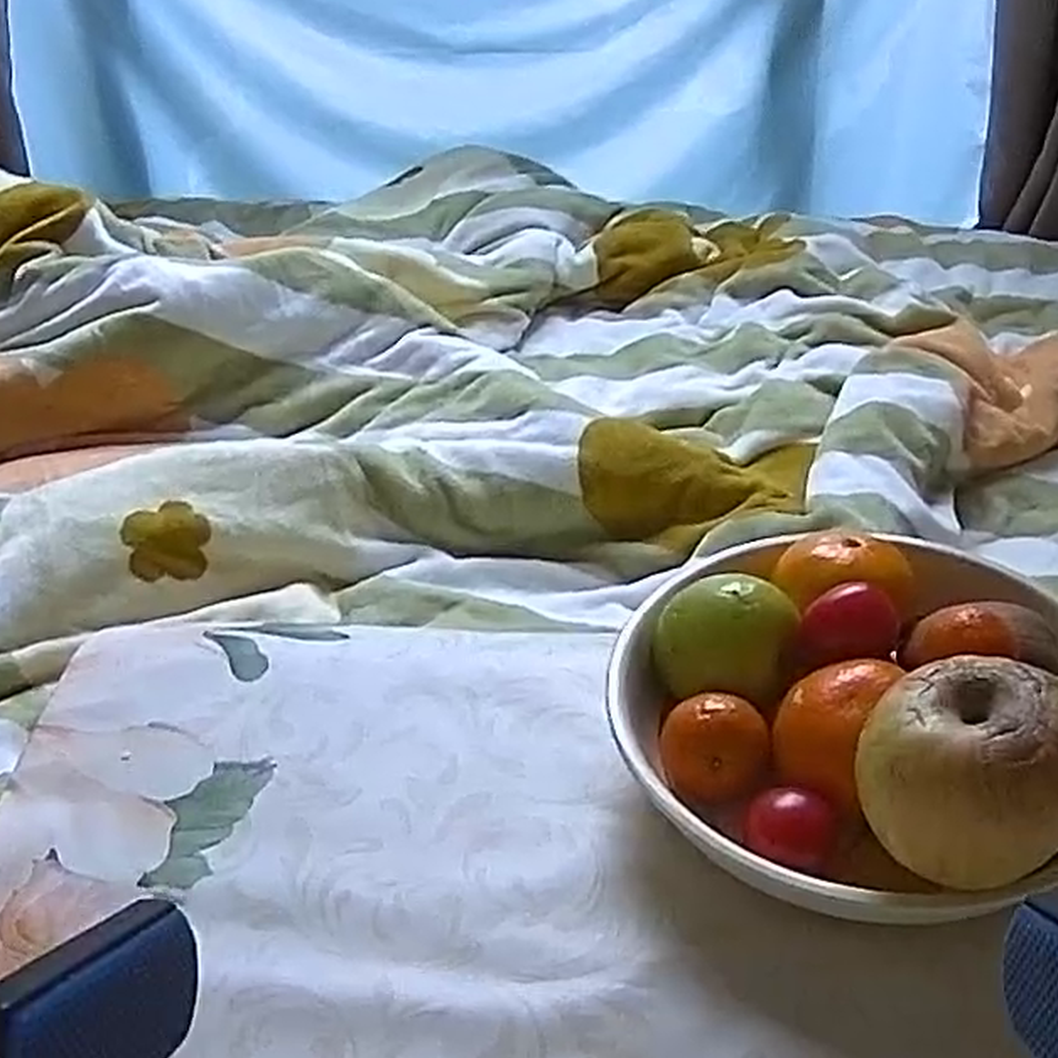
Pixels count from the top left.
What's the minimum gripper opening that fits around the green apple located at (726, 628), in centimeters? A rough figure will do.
5 cm

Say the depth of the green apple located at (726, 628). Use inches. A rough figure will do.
17 in

